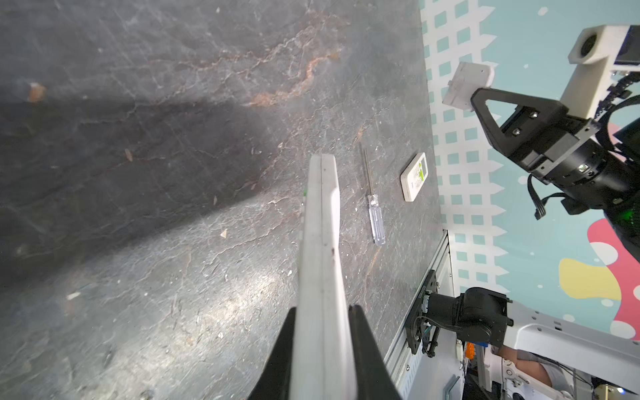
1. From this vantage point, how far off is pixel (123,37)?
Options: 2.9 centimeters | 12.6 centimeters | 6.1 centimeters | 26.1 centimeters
12.6 centimeters
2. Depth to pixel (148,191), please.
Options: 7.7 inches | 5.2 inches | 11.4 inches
5.2 inches
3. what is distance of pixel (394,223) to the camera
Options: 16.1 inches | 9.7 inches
16.1 inches
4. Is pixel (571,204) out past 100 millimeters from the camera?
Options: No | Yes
Yes
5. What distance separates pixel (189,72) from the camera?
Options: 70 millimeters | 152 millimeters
152 millimeters
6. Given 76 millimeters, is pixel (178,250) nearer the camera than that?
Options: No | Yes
No
